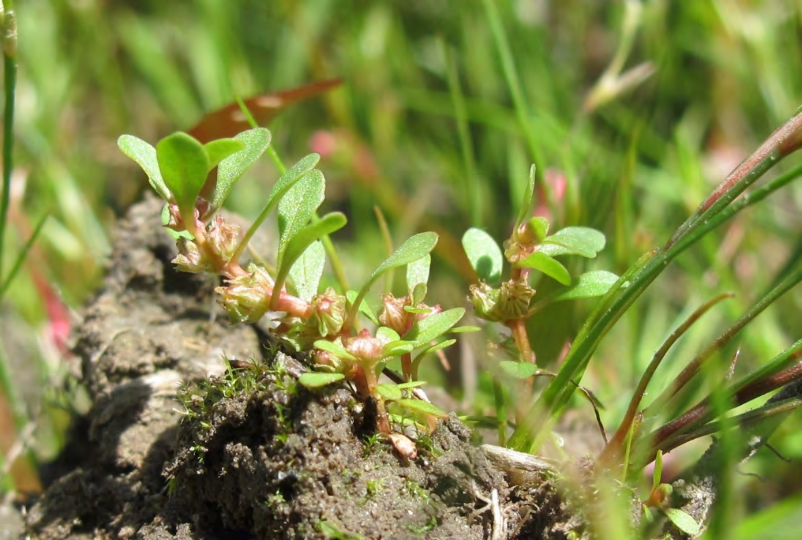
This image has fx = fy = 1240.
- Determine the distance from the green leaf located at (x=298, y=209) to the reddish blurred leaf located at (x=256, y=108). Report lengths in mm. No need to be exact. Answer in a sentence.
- The distance separating the green leaf located at (x=298, y=209) and the reddish blurred leaf located at (x=256, y=108) is roughly 33 mm.
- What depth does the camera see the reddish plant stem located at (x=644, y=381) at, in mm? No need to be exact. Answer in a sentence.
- The reddish plant stem located at (x=644, y=381) lies at roughly 78 mm from the camera.
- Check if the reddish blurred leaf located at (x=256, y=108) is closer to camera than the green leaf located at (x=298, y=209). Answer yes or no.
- No.
